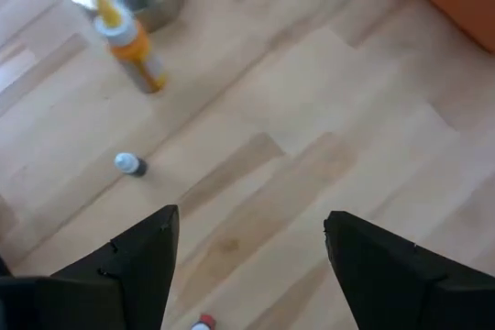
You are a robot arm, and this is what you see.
The distance separating the dark bottle at (129, 163) from the fingertips is 7.2 in.
